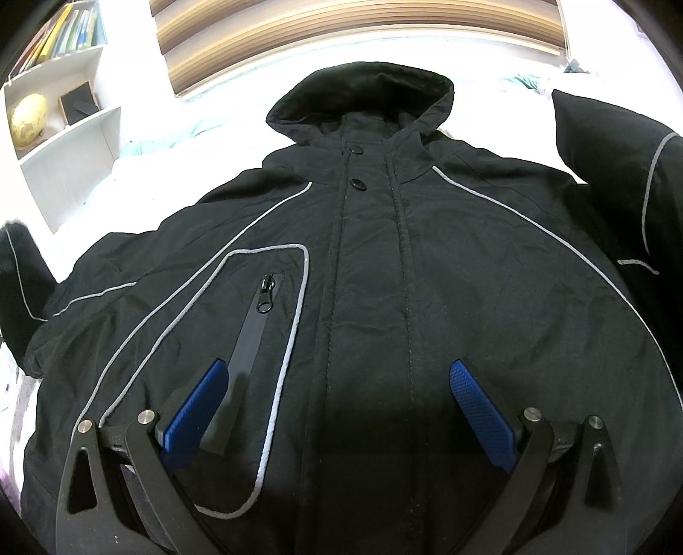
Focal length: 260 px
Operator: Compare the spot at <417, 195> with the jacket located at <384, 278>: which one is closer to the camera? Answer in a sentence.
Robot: Of the spot at <417, 195> and the jacket located at <384, 278>, nearest the camera position is the jacket located at <384, 278>.
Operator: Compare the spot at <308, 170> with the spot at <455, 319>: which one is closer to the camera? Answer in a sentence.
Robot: Of the spot at <308, 170> and the spot at <455, 319>, nearest the camera position is the spot at <455, 319>.
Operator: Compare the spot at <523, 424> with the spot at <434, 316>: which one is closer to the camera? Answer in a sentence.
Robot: Of the spot at <523, 424> and the spot at <434, 316>, nearest the camera position is the spot at <523, 424>.
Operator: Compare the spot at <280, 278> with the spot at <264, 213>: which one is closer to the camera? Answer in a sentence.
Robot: Of the spot at <280, 278> and the spot at <264, 213>, nearest the camera position is the spot at <280, 278>.
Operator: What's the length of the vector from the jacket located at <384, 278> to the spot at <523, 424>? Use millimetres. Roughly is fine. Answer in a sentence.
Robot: In the real scene, the jacket located at <384, 278> and the spot at <523, 424> are separated by 102 mm, point to point.
